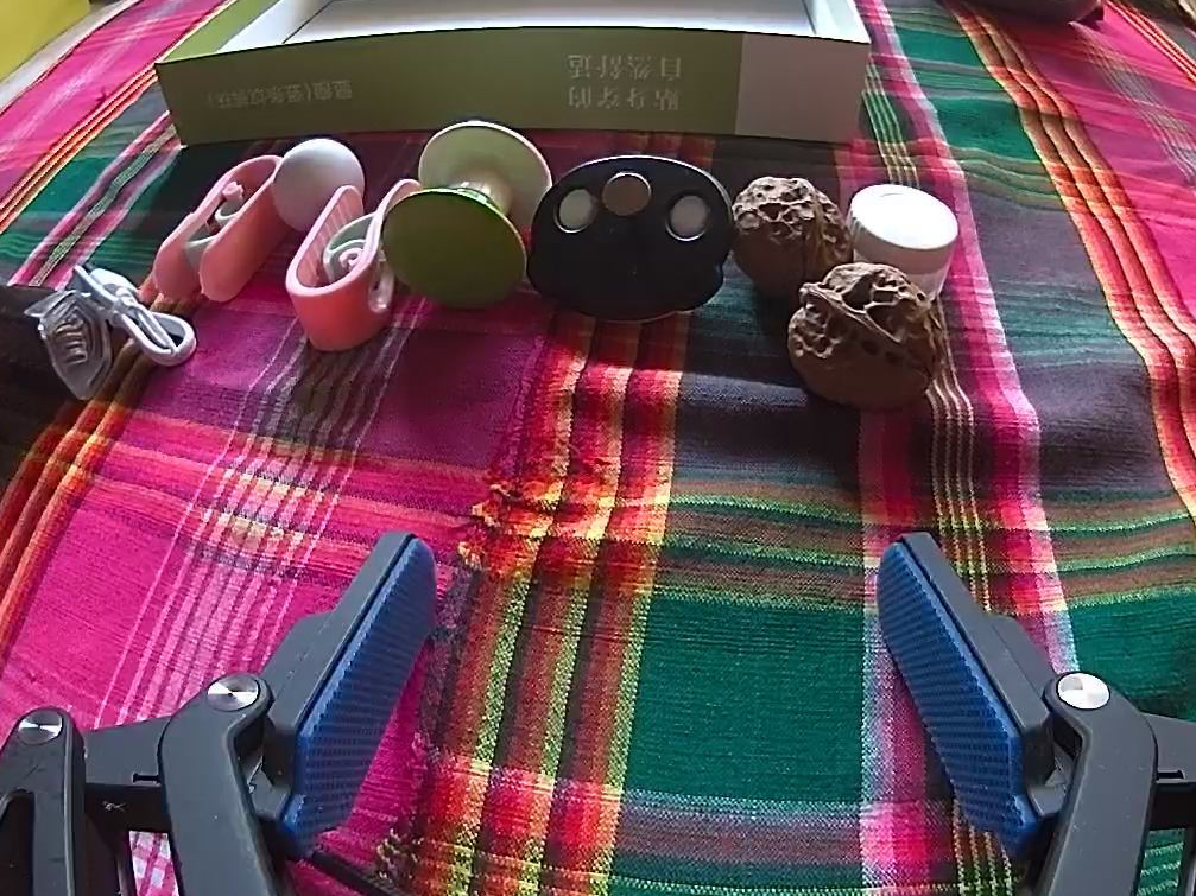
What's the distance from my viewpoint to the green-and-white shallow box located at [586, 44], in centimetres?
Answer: Roughly 19.5 centimetres from the viewpoint.
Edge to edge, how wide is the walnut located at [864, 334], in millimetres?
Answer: 31 millimetres, roughly.
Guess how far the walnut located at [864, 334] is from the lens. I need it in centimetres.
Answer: 13.0 centimetres from the camera.
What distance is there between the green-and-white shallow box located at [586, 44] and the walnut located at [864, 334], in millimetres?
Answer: Roughly 122 millimetres.
